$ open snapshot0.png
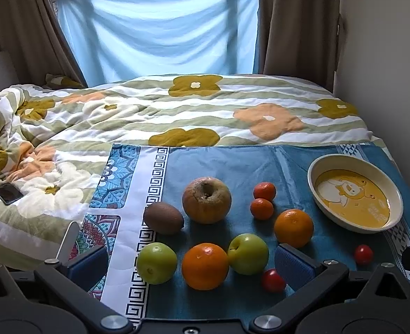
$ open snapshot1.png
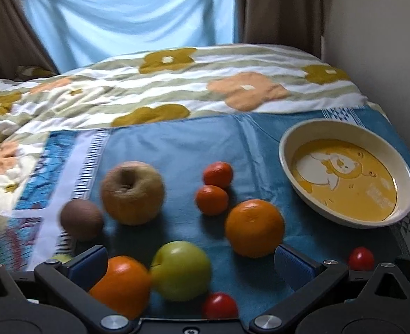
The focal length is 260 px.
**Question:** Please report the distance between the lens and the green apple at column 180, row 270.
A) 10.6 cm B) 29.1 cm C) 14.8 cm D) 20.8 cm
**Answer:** D

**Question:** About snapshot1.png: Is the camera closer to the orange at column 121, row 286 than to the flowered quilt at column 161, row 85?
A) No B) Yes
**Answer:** B

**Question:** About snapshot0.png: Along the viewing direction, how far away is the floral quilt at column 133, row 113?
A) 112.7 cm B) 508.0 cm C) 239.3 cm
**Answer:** A

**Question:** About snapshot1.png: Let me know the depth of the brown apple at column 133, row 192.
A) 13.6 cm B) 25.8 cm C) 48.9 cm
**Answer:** B

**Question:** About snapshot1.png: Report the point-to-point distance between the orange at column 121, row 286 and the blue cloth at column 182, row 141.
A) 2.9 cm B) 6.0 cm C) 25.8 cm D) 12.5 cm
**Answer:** C

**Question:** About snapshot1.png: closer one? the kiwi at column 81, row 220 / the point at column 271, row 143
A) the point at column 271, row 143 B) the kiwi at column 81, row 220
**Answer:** B

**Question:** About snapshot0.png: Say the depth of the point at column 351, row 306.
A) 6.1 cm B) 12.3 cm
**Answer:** A

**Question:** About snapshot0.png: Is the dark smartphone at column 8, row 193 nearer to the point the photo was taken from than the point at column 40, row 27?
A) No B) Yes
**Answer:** B

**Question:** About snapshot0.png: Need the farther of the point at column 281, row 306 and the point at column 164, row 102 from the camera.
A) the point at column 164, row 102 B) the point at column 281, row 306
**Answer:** A

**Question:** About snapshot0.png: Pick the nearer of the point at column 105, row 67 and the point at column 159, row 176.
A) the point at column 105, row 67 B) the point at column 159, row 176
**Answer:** B

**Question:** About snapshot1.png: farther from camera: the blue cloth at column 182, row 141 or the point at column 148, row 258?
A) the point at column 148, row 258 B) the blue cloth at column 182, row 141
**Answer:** B

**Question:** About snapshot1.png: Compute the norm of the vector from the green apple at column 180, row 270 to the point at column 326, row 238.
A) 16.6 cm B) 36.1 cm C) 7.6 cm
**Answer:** A

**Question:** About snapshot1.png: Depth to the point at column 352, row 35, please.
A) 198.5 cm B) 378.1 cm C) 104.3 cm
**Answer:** C

